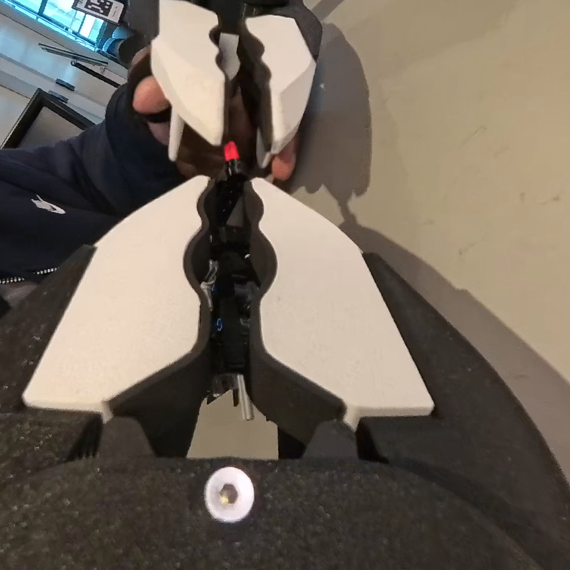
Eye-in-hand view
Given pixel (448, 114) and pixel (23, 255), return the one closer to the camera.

pixel (448, 114)

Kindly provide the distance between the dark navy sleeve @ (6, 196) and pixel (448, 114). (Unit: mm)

342 mm

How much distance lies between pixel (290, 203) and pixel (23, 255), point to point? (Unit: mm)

304 mm

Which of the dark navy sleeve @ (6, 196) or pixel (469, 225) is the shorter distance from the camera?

pixel (469, 225)

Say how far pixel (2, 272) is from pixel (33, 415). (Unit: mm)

312 mm

